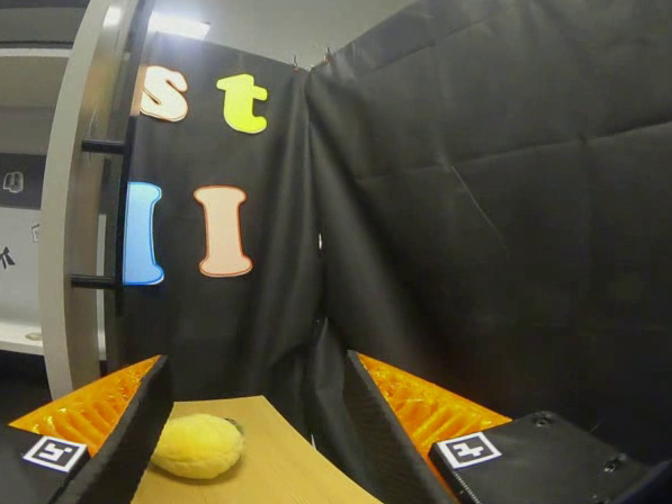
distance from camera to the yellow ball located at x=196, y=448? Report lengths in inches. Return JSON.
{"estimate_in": 19.7}
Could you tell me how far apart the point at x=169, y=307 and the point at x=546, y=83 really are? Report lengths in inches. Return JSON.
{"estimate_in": 43.3}
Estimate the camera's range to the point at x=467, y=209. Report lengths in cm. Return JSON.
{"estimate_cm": 74.8}
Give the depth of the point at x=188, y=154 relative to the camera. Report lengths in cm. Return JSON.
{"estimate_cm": 95.8}
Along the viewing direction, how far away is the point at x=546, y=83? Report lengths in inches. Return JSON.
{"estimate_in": 21.8}
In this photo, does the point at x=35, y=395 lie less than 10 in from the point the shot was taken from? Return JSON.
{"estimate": false}
